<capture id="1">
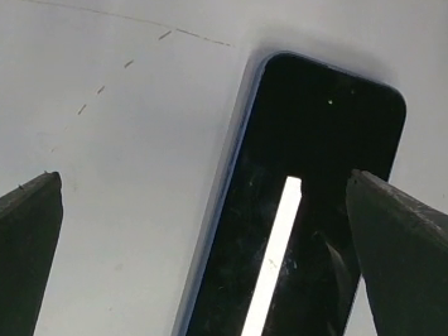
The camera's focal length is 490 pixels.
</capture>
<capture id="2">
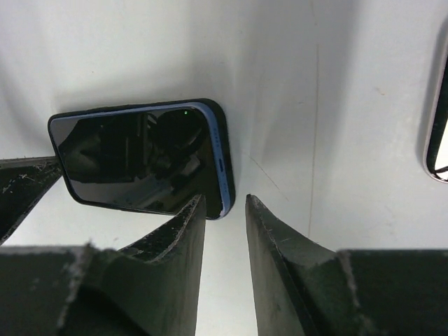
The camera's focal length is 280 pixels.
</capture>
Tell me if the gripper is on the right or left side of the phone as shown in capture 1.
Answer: Left
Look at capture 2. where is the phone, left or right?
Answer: Left
